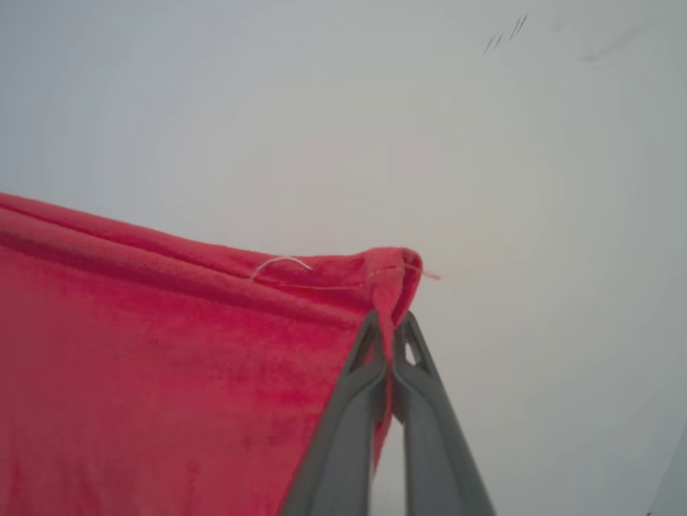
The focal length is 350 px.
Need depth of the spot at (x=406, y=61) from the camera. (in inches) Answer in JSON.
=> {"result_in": 13.1}
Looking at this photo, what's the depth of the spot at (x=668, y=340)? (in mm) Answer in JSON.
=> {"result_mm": 297}
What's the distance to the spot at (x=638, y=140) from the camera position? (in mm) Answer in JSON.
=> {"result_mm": 290}
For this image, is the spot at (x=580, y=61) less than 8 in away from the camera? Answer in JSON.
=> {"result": false}
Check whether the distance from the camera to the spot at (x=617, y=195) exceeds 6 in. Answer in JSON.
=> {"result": true}
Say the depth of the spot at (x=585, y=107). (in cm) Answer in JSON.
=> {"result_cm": 29.8}
